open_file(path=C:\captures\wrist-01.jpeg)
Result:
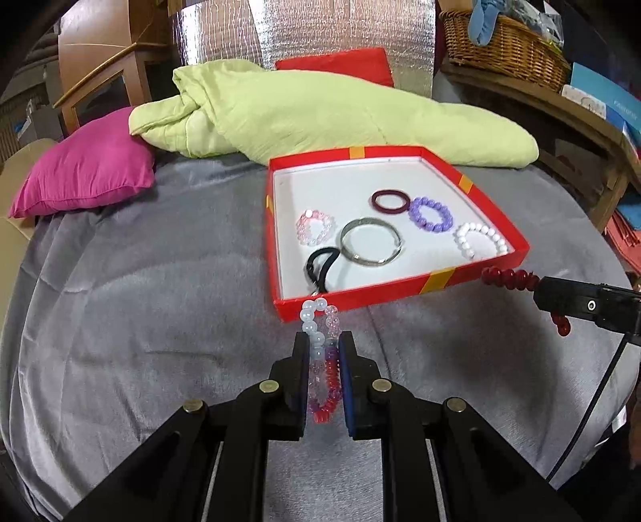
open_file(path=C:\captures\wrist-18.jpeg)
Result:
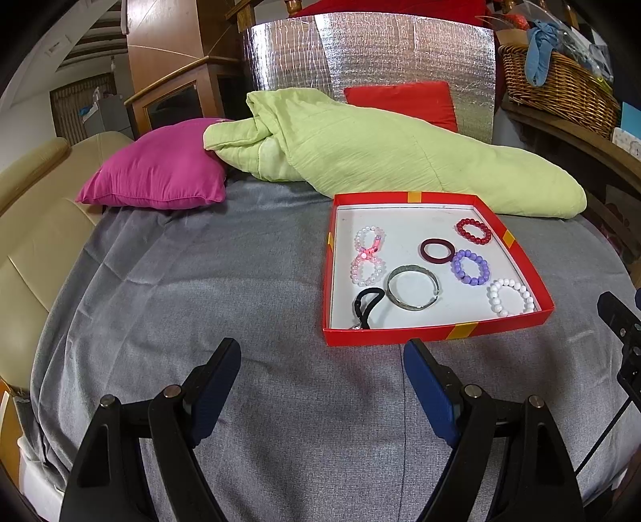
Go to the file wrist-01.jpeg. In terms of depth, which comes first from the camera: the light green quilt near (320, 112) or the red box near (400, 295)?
the red box

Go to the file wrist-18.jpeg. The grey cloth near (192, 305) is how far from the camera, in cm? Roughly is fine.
30 cm

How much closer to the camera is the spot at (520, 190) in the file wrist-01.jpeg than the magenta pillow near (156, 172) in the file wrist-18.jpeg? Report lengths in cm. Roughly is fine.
8 cm

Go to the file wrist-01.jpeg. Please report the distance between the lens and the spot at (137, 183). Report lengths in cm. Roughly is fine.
33 cm

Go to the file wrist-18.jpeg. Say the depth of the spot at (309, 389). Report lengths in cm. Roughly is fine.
20 cm

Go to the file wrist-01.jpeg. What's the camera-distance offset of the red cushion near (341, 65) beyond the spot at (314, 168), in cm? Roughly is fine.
27 cm

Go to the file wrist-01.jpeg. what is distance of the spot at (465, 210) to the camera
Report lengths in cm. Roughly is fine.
28 cm

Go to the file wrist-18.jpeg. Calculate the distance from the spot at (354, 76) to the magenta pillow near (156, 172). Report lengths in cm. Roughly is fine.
79 cm

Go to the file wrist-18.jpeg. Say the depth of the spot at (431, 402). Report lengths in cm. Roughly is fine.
7 cm

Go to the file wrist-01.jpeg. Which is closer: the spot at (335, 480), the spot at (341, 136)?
the spot at (335, 480)

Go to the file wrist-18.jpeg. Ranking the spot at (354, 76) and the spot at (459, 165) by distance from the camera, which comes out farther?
the spot at (354, 76)

